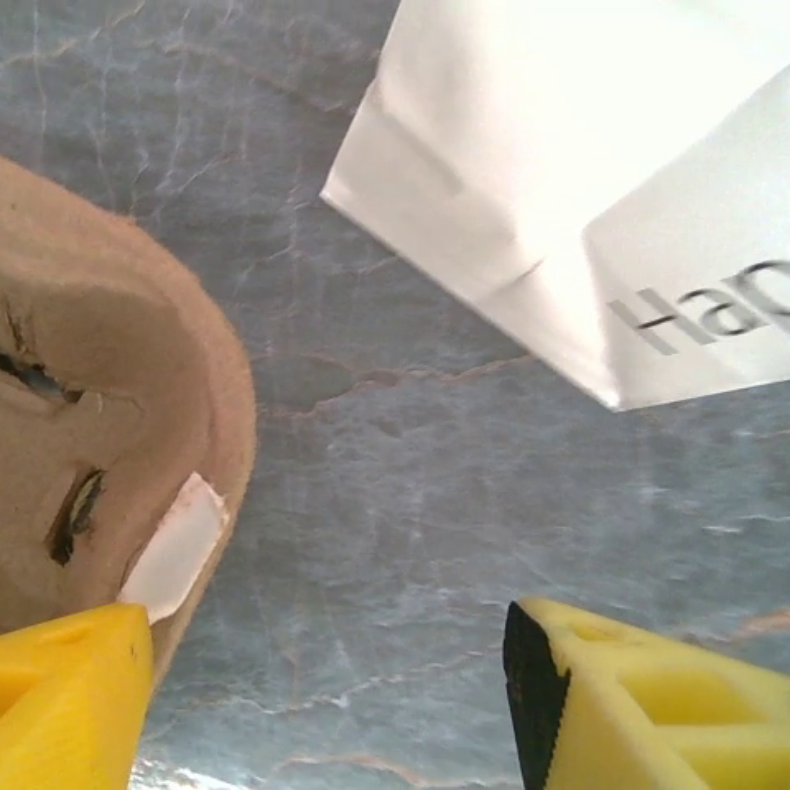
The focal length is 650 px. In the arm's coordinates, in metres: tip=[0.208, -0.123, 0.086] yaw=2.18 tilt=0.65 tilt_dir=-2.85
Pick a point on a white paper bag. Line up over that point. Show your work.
White paper bag: at (616, 173)
Going straight down, the gripper lands at: (259, 576)
Error right in the image ≈ 0.059 m
Error up in the image ≈ 0.079 m
Image right, in the arm's axes = (cos(yaw), sin(yaw)) = (cos(2.18), sin(2.18)) = (-0.572, 0.820)
Image up, in the arm's axes = (-sin(yaw), cos(yaw)) = (-0.820, -0.572)
Move = error right * image right + error up * image up = 0.059 * (-0.572, 0.820) + 0.079 * (-0.820, -0.572) = (-0.099, 0.003) m
Goal = tip + move = (0.208, -0.123) + (-0.099, 0.003) = (0.109, -0.120) m
Distance to move = sqrt((-0.099)^2 + 0.003^2) = 0.099 m
Lined up before moving (within 0.02 m)? 0.099 >= 0.02, so no
